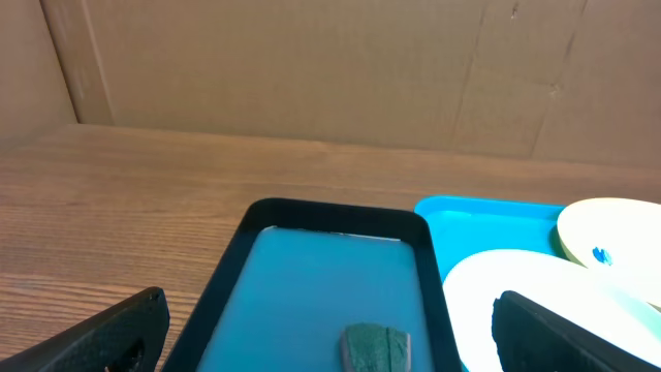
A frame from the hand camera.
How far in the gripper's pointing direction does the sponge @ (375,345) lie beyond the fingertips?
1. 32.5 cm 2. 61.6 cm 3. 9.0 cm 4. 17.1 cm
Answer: 3. 9.0 cm
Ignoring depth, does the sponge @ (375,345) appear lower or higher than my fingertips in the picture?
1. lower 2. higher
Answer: 1. lower
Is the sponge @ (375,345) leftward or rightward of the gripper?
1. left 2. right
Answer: 2. right
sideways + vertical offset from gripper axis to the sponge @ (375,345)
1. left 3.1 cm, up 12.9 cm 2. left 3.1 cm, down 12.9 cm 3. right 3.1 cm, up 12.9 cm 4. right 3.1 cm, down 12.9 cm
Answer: 4. right 3.1 cm, down 12.9 cm
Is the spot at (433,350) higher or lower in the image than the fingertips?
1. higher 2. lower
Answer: 2. lower
